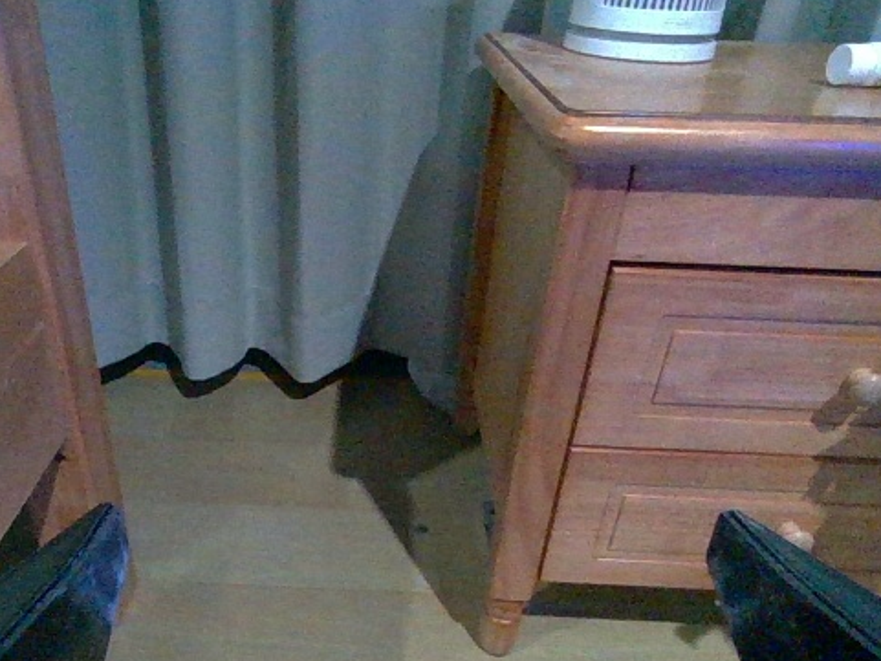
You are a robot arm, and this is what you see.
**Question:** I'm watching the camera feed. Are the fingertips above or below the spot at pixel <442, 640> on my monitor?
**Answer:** Above.

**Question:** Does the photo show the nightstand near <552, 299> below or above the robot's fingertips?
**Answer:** Above.

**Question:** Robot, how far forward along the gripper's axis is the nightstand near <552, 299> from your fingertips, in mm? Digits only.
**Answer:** 356

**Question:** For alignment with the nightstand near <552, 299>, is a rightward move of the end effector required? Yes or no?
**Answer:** Yes.

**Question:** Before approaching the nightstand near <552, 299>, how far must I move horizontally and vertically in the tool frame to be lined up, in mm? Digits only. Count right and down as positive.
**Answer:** (122, 120)

